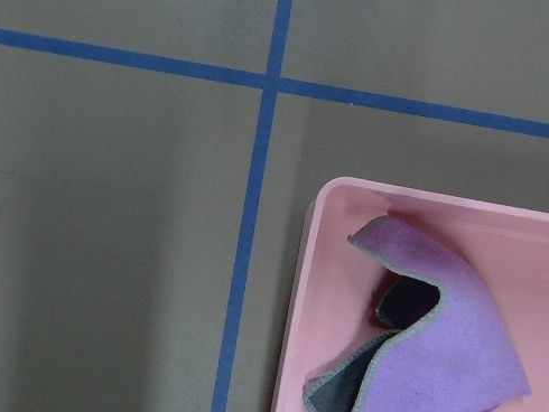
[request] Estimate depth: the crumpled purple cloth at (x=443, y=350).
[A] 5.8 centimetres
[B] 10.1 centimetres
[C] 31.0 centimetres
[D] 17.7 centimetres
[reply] C
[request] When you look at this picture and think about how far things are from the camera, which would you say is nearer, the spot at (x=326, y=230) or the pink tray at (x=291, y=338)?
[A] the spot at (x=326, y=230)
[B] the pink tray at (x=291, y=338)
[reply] B
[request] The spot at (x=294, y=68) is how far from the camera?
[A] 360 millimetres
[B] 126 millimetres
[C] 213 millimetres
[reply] A
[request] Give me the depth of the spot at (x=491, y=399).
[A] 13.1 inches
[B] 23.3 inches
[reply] A
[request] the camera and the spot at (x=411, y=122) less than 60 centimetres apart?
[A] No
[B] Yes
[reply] B
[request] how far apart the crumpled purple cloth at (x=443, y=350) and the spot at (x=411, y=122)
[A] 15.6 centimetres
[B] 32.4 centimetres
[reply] A
